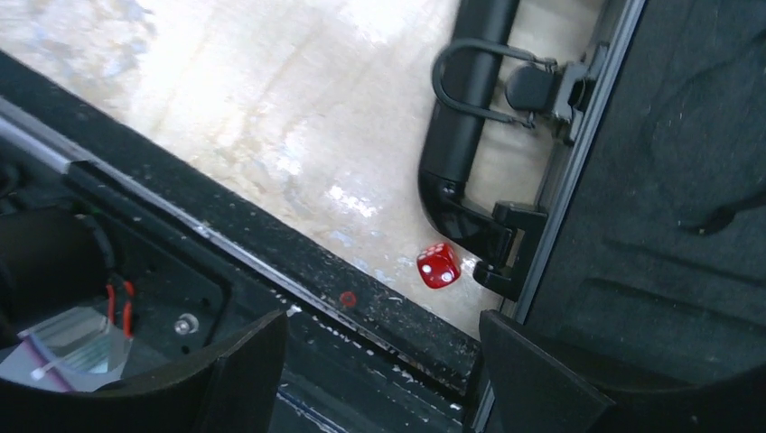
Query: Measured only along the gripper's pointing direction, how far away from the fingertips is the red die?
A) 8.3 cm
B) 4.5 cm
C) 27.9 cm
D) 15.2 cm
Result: B
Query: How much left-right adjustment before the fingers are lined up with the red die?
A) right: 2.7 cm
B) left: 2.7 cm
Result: A
